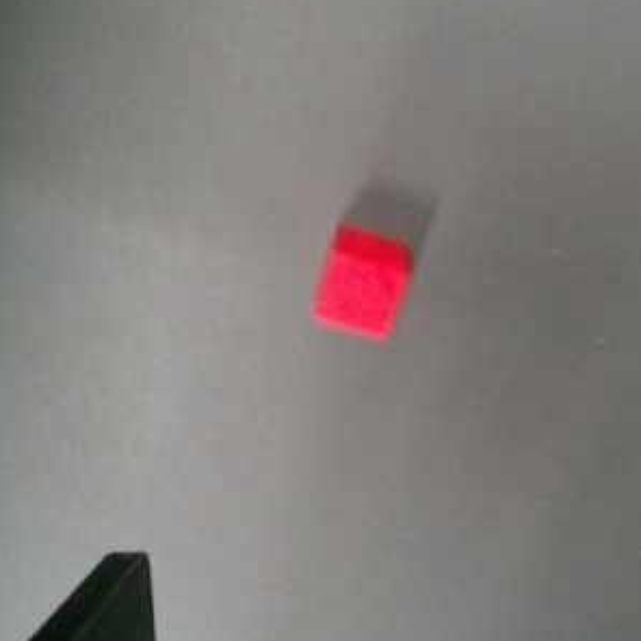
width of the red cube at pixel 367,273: 3.7 cm.
